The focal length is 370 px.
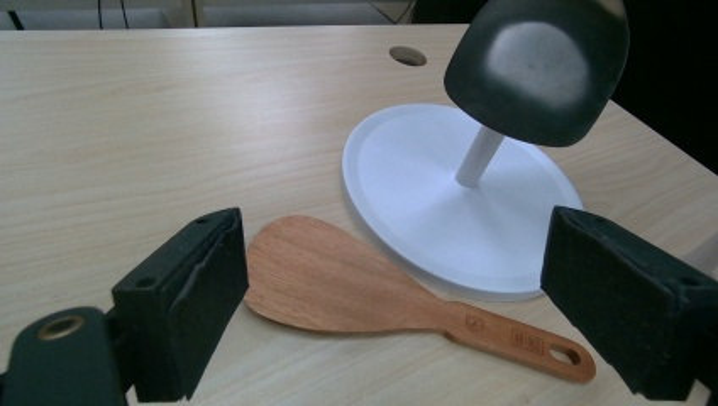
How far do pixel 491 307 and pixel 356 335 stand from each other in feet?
0.31

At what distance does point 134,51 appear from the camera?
34.8cm

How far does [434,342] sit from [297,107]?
23.3cm

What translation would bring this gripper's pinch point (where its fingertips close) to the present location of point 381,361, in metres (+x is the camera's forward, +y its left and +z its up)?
(0.089, -0.003, -0.081)

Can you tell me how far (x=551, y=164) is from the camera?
0.34 metres

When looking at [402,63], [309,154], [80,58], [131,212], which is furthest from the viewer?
[402,63]

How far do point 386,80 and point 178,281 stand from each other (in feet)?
1.23

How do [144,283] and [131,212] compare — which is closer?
[144,283]

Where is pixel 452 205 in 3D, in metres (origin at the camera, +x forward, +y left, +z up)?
(0.279, -0.072, -0.003)

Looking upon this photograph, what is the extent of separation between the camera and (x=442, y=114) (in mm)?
358

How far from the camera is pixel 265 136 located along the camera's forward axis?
30.4 cm

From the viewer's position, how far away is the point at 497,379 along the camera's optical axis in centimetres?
20.7

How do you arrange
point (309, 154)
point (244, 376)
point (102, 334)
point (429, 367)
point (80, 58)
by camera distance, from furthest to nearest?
point (80, 58) → point (309, 154) → point (429, 367) → point (244, 376) → point (102, 334)

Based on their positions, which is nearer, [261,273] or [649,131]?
[261,273]

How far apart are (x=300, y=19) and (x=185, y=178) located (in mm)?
1626

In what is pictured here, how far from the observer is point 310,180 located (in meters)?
0.28

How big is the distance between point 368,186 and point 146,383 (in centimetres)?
21.8

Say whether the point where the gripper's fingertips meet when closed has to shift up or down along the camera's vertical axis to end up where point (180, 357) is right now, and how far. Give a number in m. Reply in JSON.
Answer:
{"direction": "down", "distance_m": 0.021}

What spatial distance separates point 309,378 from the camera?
0.620 ft

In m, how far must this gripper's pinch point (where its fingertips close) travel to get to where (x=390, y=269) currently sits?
0.13

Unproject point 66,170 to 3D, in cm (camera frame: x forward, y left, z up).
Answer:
(24.4, 19.6, 2.2)

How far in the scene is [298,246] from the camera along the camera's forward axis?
0.759 ft

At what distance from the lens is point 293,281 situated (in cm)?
21.6

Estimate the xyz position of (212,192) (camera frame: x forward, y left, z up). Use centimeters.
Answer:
(25.5, 10.1, 0.7)

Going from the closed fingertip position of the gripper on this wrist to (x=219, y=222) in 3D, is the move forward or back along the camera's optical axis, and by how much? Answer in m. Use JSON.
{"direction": "back", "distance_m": 0.029}

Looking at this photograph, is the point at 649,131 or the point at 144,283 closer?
the point at 144,283

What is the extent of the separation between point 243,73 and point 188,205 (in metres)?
0.17
